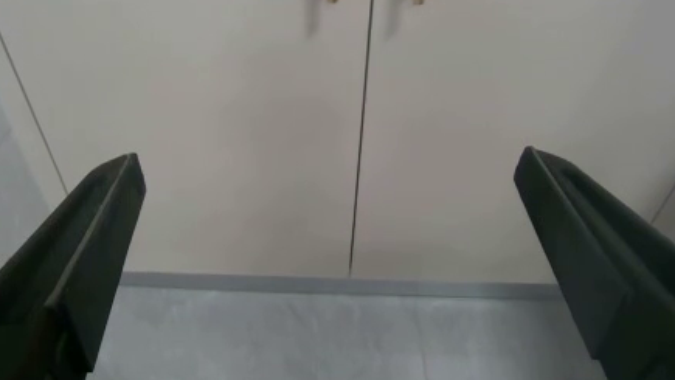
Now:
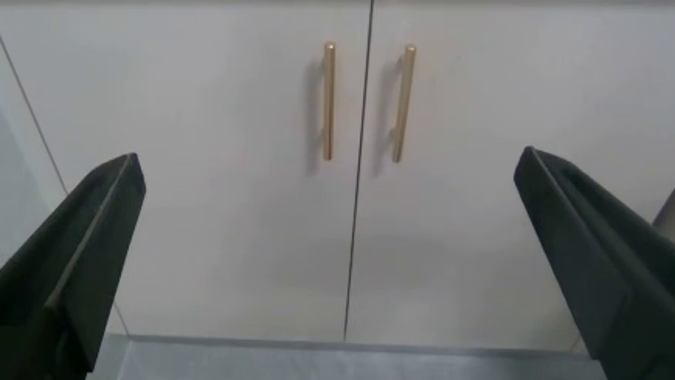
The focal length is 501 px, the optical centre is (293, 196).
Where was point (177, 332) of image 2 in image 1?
[157, 266]
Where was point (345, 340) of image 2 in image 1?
[350, 275]
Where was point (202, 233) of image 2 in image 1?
[181, 125]
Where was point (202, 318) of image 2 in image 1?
[185, 247]
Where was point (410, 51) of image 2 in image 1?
out of view
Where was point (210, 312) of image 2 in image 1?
[193, 238]
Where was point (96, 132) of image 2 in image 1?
out of view
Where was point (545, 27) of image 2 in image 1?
out of view
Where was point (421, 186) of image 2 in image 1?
[446, 51]
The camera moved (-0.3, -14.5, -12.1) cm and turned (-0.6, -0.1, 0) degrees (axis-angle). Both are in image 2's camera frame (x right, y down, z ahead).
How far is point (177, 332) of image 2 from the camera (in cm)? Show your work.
Match in image 1: (157, 266)
Lens distortion: small
Corrected for the turn = (157, 266) rotated by (0.6, 0.1, 0) degrees = (158, 261)
Shift in y = 261 - 332 = -71 px
Pixels from centre = 261 - 196 = 65 px
Depth = (focal length × move down - pixels from centre × move ahead) / shift = (501 × (-14.5) - 65 × (-12.1)) / (-71) = (-7264.5 - (-786.5)) / (-71) = -6478 / (-71) = 91.2 cm
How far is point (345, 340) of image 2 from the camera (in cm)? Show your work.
Match in image 1: (350, 275)
Lens distortion: small
Corrected for the turn = (350, 275) rotated by (0.6, 0.1, 0) degrees = (351, 270)
Shift in y = 270 - 340 = -70 px
Pixels from centre = 270 - 196 = 74 px
Depth = (focal length × move down - pixels from centre × move ahead) / shift = (501 × (-14.5) - 74 × (-12.1)) / (-70) = (-7264.5 - (-895.4)) / (-70) = -6369.1 / (-70) = 91.0 cm
